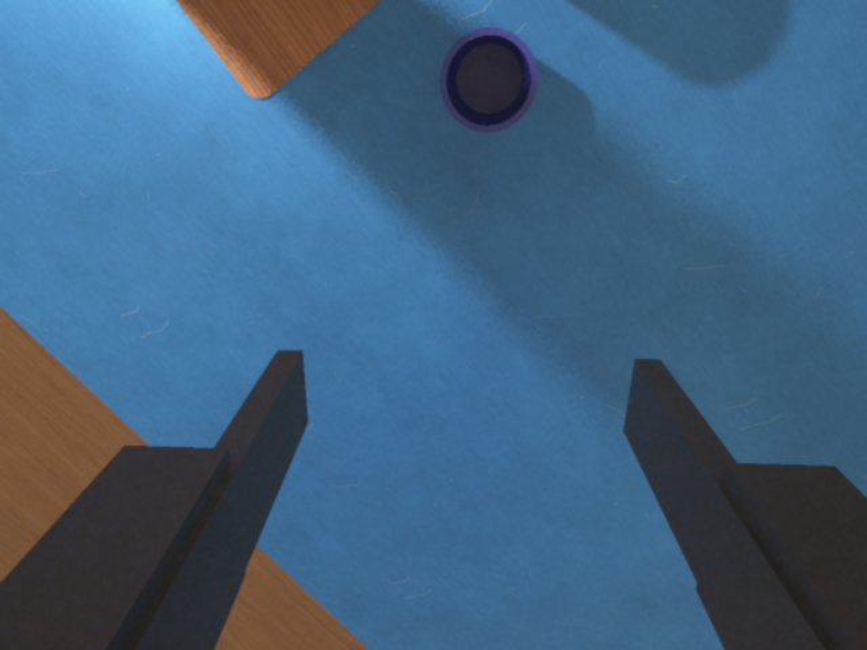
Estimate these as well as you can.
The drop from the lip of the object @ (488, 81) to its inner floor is 0.042 metres.
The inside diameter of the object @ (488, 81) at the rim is 0.043 metres.
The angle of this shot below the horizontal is 66 degrees.
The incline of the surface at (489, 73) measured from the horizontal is 0 degrees.
